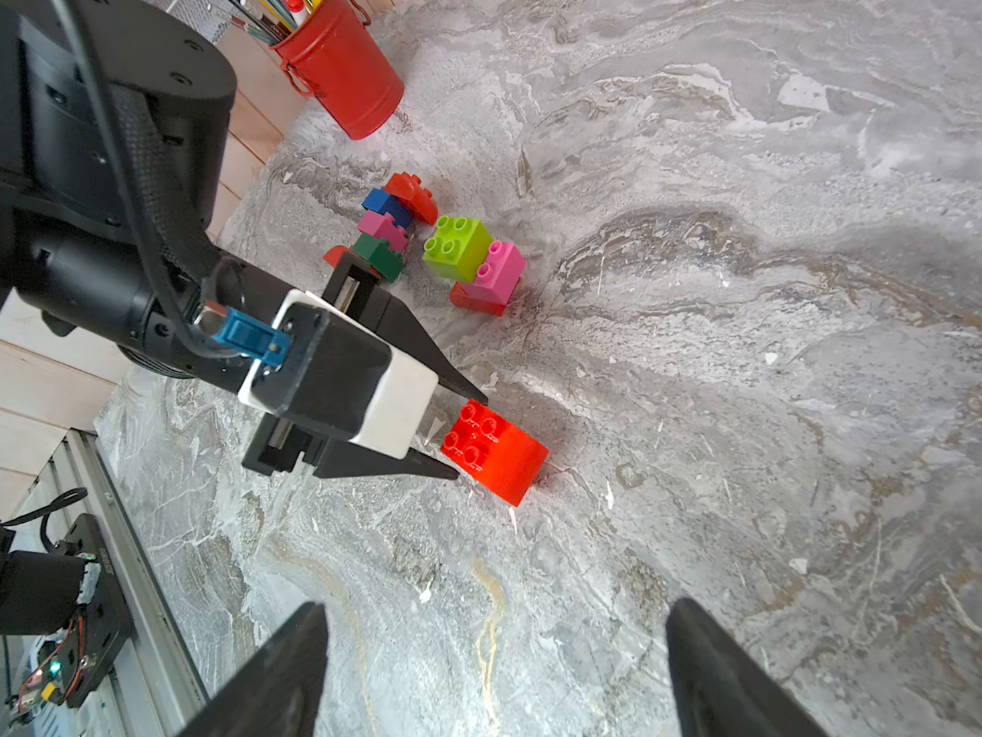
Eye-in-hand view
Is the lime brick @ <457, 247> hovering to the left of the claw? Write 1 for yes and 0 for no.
1
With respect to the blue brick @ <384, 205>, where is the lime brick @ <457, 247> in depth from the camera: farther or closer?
closer
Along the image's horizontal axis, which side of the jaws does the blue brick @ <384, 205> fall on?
left
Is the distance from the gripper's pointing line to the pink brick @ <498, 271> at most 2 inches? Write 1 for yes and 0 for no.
1
